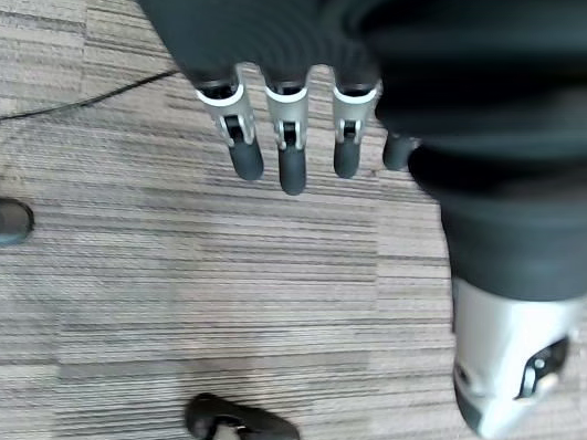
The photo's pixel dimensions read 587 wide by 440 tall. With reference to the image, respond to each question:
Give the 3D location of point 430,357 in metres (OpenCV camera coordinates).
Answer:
(0.252, 0.251, 0.574)

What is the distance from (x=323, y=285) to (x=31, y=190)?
43.5 centimetres

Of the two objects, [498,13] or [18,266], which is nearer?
[498,13]

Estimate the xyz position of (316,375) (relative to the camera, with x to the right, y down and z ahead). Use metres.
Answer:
(0.040, 0.258, 0.538)

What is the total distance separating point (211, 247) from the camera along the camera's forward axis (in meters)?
0.527

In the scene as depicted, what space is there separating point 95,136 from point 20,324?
27.5cm

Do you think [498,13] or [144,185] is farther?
[144,185]

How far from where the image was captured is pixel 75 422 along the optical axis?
0.472 meters

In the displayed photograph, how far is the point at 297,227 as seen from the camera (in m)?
0.554

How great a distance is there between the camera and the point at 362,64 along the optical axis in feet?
0.204

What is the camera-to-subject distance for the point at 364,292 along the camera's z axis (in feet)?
1.847

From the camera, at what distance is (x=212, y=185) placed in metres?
0.536

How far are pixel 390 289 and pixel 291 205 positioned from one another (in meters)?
0.230

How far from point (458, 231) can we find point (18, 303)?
590 millimetres

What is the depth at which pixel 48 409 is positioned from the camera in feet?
1.541

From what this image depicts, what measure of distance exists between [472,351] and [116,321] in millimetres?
531

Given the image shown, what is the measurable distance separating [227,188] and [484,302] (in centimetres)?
50.4

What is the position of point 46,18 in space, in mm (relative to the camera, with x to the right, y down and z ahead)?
(-343, -281, 521)

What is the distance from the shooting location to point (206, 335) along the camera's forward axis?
1.685ft

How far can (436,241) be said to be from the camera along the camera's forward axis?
0.594m
